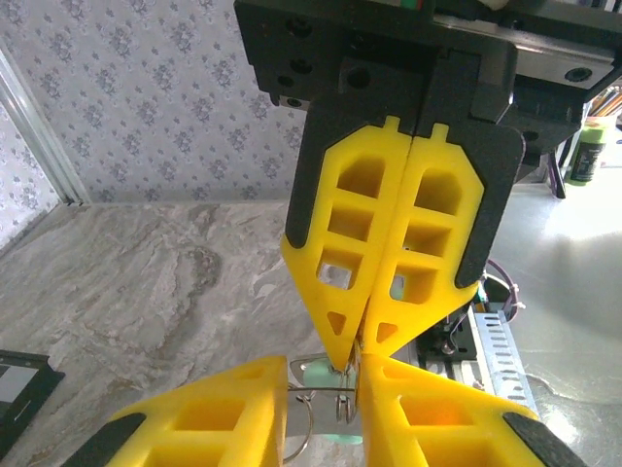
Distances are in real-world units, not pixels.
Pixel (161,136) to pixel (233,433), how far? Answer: 814 millimetres.
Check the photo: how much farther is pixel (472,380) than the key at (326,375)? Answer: 329 millimetres.
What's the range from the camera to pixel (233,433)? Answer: 60 millimetres.
